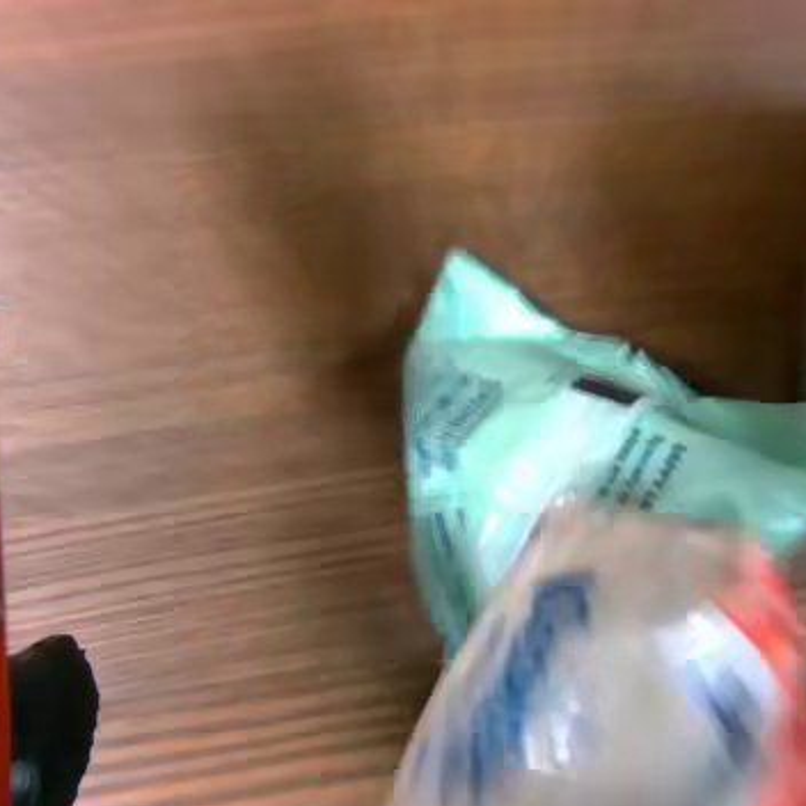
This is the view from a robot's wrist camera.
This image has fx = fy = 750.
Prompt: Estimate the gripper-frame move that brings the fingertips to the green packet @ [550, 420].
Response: Right: 1.2 cm, up: 2.4 cm and forward: 2.6 cm

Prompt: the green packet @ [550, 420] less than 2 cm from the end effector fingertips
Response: No

